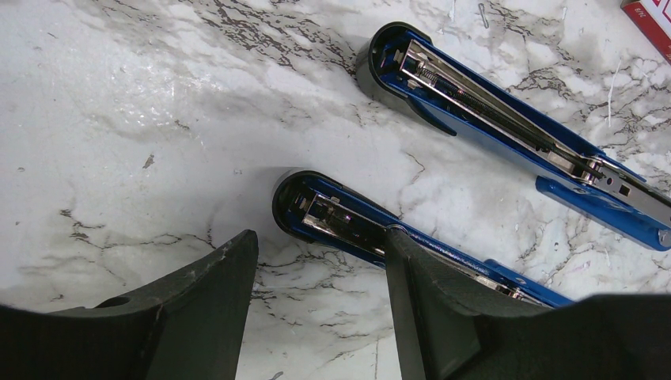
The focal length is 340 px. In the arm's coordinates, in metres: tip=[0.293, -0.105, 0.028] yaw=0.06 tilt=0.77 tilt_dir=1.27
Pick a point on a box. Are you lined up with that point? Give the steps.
Box: pixel (653, 28)
Spot straight below the gripper: (321, 237)
Gap right in the image ≈ 0.212 m
Gap up in the image ≈ 0.107 m
Image right, in the arm's axes = (cos(yaw), sin(yaw)) = (cos(0.06), sin(0.06)) = (0.998, 0.060)
Image up, in the arm's axes = (-sin(yaw), cos(yaw)) = (-0.060, 0.998)
Move = gap right × image right + gap up × image up = 0.212 × (0.998, 0.060) + 0.107 × (-0.060, 0.998) = (0.205, 0.120) m
Goal = tip + move = (0.293, -0.105) + (0.205, 0.120) = (0.498, 0.015) m
Distance to move = √(0.205² + 0.120²) = 0.238 m
Lined up (within 0.02 m)? 0.238 ≥ 0.02, so no
